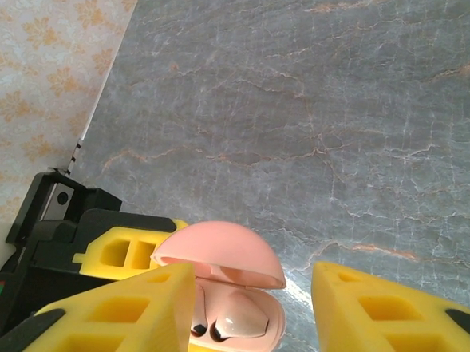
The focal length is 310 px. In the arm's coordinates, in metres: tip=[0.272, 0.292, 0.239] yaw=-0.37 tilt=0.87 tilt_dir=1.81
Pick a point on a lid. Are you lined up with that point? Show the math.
Lid: pixel (221, 252)
Spot straight below the gripper: (267, 272)
Offset right in the picture ≈ -0.012 m
Offset up in the picture ≈ 0.006 m
Picture right, in the arm's axes = (cos(yaw), sin(yaw)) = (cos(-0.37), sin(-0.37)) = (0.932, -0.362)
Picture up, in the arm's axes = (-sin(yaw), cos(yaw)) = (0.362, 0.932)
Move = offset right · picture right + offset up · picture up = -0.012 · (0.932, -0.362) + 0.006 · (0.362, 0.932) = (-0.009, 0.010) m
Target = tip + move = (0.272, 0.292) + (-0.009, 0.010) = (0.263, 0.302) m
Length of the move = √((-0.009)² + 0.010²) = 0.013 m
Lined up (within 0.02 m)? 0.013 < 0.02, so yes
